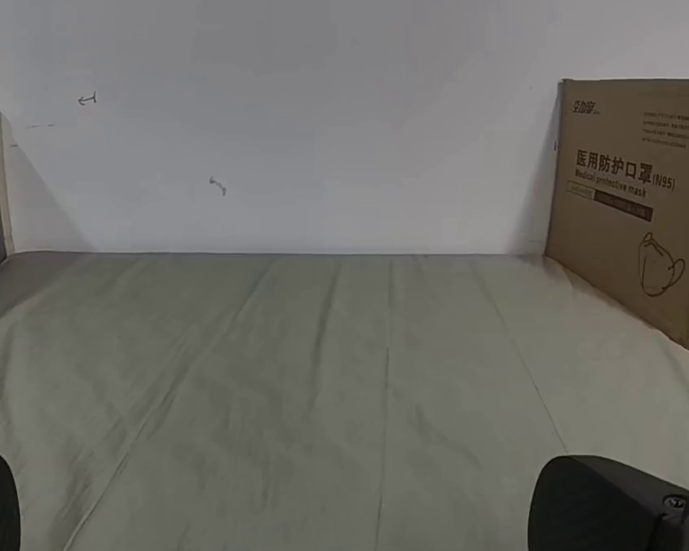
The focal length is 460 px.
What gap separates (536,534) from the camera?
0.290ft

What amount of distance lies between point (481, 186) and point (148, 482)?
42.31 inches

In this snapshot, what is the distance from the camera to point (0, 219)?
0.953 metres

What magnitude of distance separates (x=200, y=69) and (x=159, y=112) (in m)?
0.145

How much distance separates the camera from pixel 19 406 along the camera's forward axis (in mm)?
470

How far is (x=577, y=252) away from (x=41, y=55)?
147.6cm

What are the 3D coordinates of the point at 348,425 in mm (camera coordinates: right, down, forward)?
(8, 178, 537)

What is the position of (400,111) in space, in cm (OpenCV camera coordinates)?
(14.8, -40.6, 110.7)

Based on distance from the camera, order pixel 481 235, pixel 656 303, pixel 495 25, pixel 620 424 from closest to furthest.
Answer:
pixel 620 424 → pixel 656 303 → pixel 495 25 → pixel 481 235

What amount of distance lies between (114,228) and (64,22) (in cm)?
55.7

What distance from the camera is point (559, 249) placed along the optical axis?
1225 millimetres

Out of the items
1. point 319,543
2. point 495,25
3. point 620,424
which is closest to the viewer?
point 319,543

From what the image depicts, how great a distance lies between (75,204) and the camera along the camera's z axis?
1049 millimetres

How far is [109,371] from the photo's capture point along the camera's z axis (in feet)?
1.905

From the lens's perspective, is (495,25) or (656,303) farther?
(495,25)

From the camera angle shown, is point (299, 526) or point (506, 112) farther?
point (506, 112)

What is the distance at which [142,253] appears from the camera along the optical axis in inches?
42.71

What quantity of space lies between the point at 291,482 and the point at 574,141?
43.82 inches

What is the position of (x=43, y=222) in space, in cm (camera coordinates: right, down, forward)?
(-79.2, -13.1, 104.6)

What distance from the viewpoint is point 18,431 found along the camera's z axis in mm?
429

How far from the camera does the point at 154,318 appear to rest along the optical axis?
75.4 cm

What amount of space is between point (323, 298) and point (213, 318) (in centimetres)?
21.9

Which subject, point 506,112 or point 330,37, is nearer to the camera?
point 330,37
